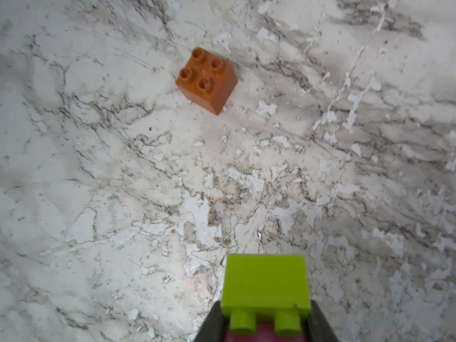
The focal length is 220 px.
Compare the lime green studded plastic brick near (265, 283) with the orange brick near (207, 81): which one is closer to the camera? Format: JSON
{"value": "lime green studded plastic brick"}
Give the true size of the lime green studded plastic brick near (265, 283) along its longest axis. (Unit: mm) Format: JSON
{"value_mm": 31}
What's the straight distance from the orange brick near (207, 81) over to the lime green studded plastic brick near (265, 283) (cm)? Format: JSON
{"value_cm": 13.2}
